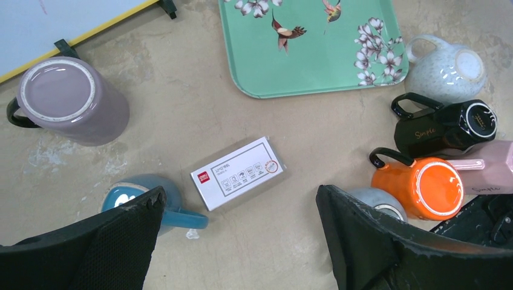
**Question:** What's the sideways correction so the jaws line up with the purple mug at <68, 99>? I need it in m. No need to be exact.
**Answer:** 0.20 to the left

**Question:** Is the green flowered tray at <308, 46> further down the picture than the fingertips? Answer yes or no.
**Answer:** No.

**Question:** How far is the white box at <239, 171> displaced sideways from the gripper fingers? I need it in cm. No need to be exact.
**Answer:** 2 to the left

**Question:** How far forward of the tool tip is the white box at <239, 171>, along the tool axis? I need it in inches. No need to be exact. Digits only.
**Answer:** 5

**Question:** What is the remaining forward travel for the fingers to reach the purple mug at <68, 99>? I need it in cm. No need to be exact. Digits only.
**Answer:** 14

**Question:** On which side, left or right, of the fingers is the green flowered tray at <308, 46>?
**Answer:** right

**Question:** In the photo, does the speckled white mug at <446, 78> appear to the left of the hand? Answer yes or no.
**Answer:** No.

